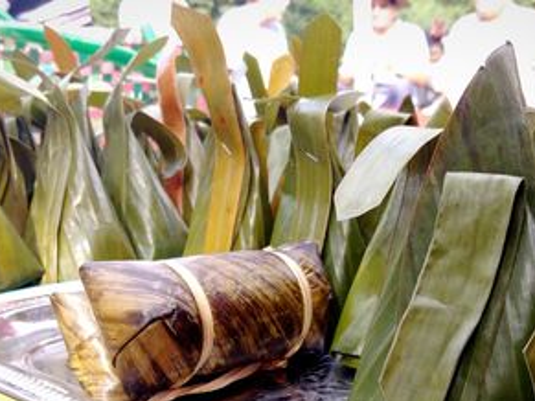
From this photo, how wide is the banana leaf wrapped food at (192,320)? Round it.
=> 0.07 metres
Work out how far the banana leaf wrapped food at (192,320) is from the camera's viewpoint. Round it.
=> 0.47 metres
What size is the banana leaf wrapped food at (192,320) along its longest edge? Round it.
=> 0.13 metres
